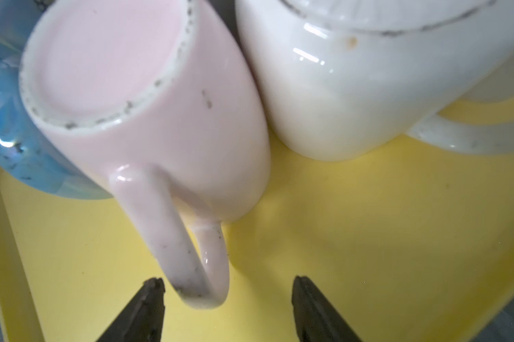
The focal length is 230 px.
For someone looking through this camera's viewfinder, is the pink mug at pixel x=138, y=96 on their left or right? Return JSON.
=> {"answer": "left"}
If someone named the wrong side of the white mug at pixel x=351, y=96 for the pink mug at pixel x=138, y=96 from the camera's view, which side would the error say: left or right? Return JSON.
=> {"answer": "right"}
